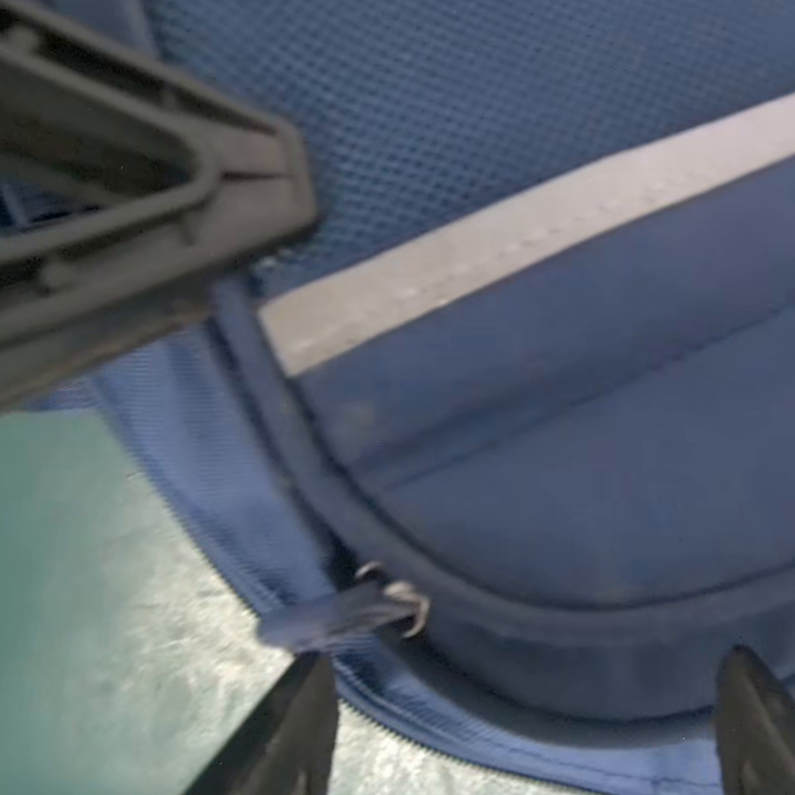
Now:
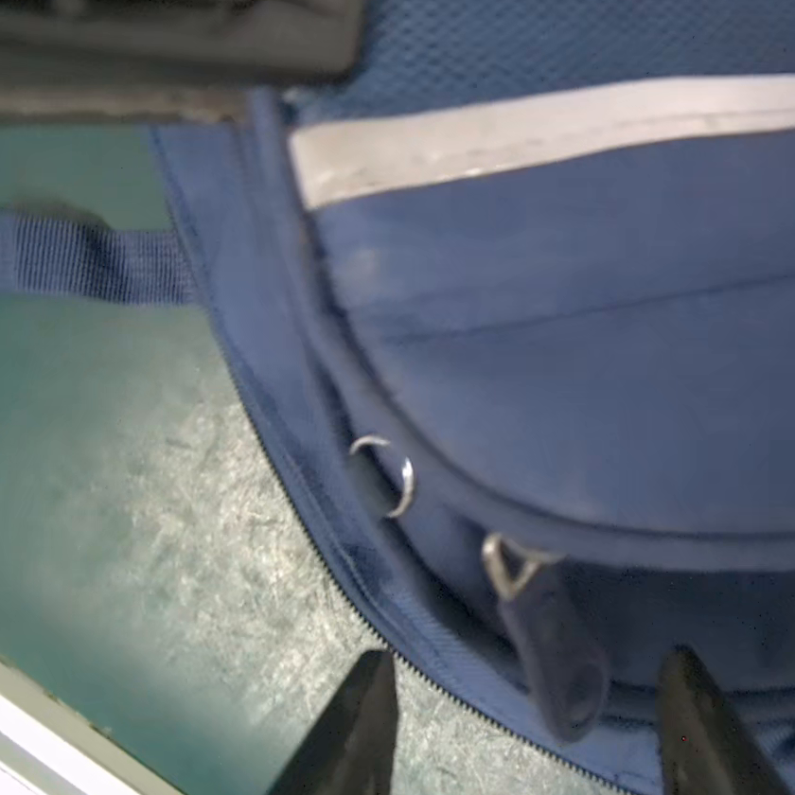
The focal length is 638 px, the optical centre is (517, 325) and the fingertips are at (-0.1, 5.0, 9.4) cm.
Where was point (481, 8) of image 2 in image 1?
[410, 128]
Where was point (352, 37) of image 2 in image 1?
[306, 192]
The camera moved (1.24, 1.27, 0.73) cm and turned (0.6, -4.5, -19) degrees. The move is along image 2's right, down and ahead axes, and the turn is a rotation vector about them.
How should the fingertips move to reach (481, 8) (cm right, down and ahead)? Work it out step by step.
In image 1: (410, 128)
Lens distortion: small
With the camera's turn undone = (410, 128) rotated by (-0.6, 4.5, 19) degrees = (528, 121)
Parallax in y = 121 - 8 = 113 px
Pixels from centre = 121 - 325 = -204 px
Depth = (focal length · move down - pixels from centre · move ahead) / parallax = (638 · 1.27 - (-204) · 0.73) / 113 = (810.26 - (-148.92)) / 113 = 959.18 / 113 = 8.5 cm
Right of the camera ≈ -0.5 cm
Down from the camera ≈ -4.0 cm
From the fingertips = (right, down, depth) - fingertips = (-0.5, -4.0, 8.5) - (-0.1, 5.0, 9.4) = (-0.4, -9.0, -0.9) cm
Is that point where the fingertips would close? no
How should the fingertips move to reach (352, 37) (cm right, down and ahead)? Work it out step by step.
In image 1: (306, 192)
Lens distortion: small
With the camera's turn undone = (306, 192) rotated by (-0.6, 4.5, 19) degrees = (412, 149)
Parallax in y = 149 - 37 = 112 px
Pixels from centre = 149 - 325 = -176 px
Depth = (focal length · move down - pixels from centre · move ahead) / parallax = (638 · 1.27 - (-176) · 0.73) / 112 = (810.26 - (-128.48)) / 112 = 938.74 / 112 = 8.4 cm
Right of the camera ≈ -2.2 cm
Down from the camera ≈ -3.6 cm
From the fingertips = (right, down, depth) - fingertips = (-2.2, -3.6, 8.4) - (-0.1, 5.0, 9.4) = (-2.1, -8.6, -1.0) cm
Is that point where the fingertips would close? no
